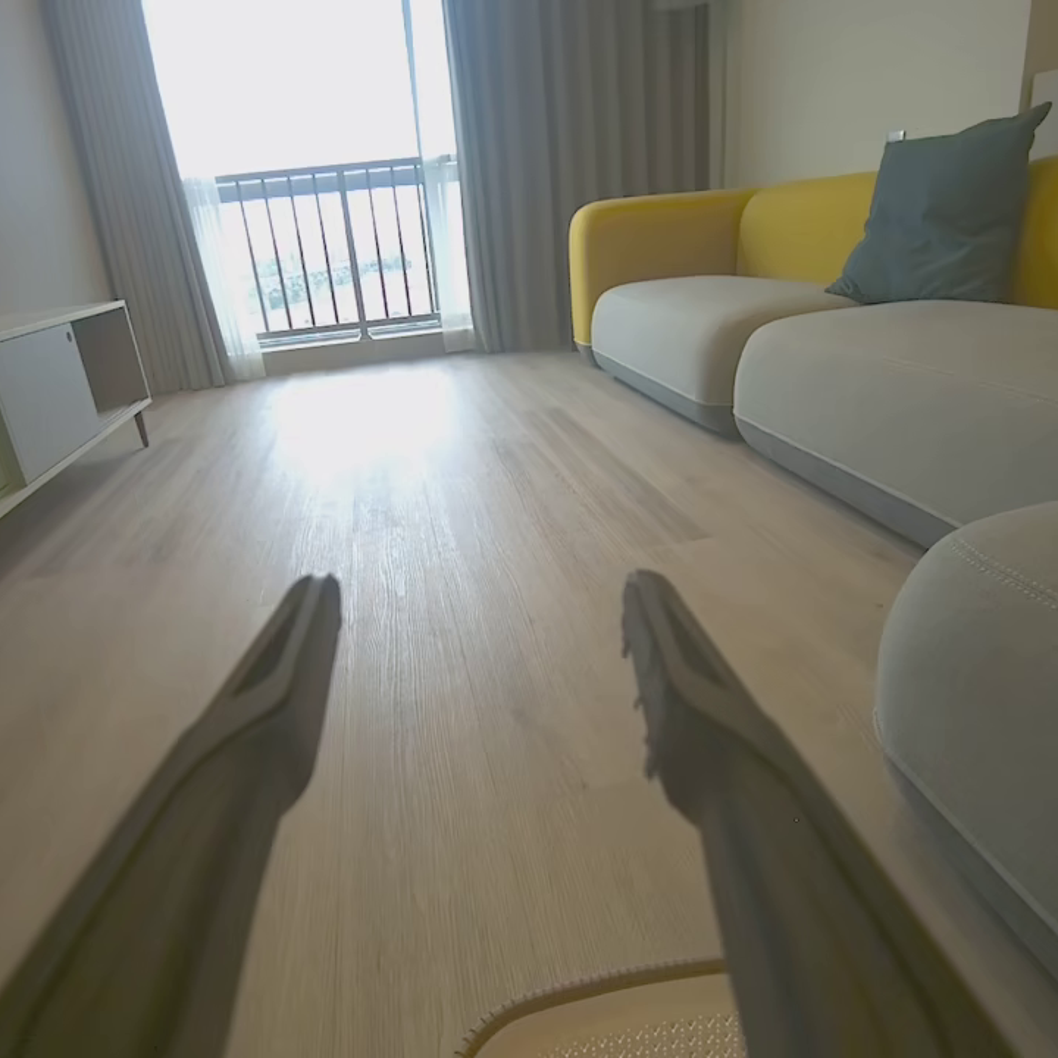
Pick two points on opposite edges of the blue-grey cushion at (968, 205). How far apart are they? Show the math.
Physical size ≈ 35.0 cm
Edges: (876, 186), (1021, 217)
Size in the image = √((1021 − 876)² + (217 − 186)²) = 148 px
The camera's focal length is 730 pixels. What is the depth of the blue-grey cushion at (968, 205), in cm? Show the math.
Depth = focal length × physical size ÷ size in the image = 730 × 35.0 ÷ 148 = 172.6 cm
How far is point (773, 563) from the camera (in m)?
1.299
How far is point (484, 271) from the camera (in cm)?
346.0
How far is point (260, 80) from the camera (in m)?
3.164
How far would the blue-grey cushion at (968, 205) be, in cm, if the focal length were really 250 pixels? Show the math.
Depth = focal length × physical size ÷ size in the image = 250 × 35.0 ÷ 148 = 59.1 cm
